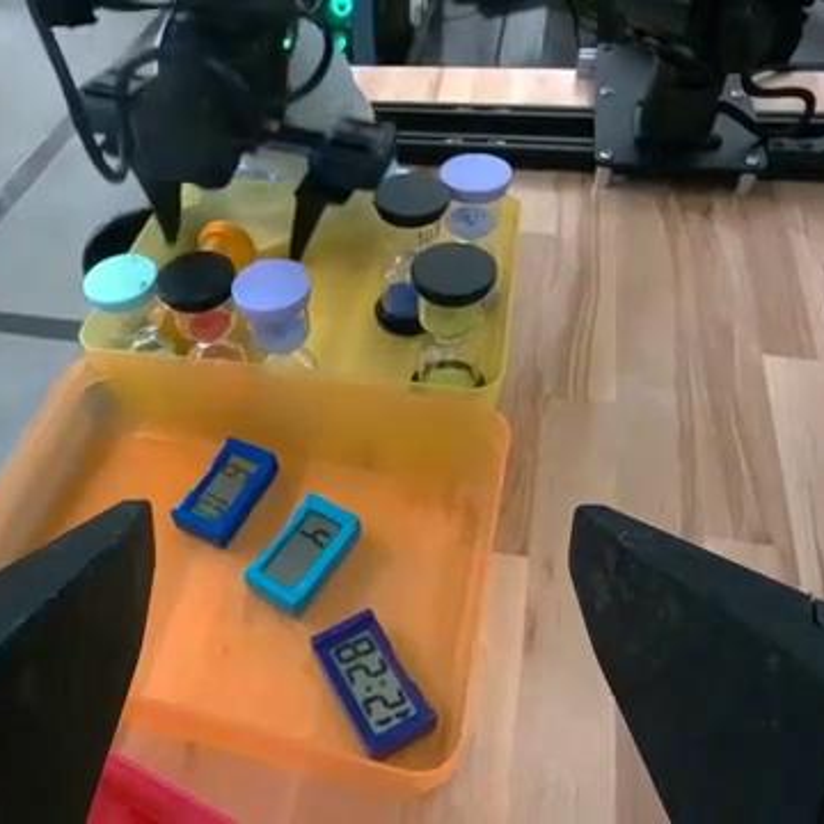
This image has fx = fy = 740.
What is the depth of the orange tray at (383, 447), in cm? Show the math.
True size ≈ 19.7 cm
Opposite edges: (177, 736), (234, 365)
Apparent size = √((234 - 177)² + (736 - 365)²) = 375 px
Depth = focal length × true size / apparent size = 740 × 19.7 / 375 = 38.9 cm
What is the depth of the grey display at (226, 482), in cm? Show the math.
True size ≈ 4.2 cm
Opposite edges: (204, 517), (243, 458)
Apparent size = √((243 - 204)² + (517 - 458)²) = 71 px
Depth = focal length × true size / apparent size = 740 × 4.2 / 71 = 43.8 cm
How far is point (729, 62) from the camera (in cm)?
52.9
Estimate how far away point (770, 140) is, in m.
0.58
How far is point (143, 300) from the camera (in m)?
0.43
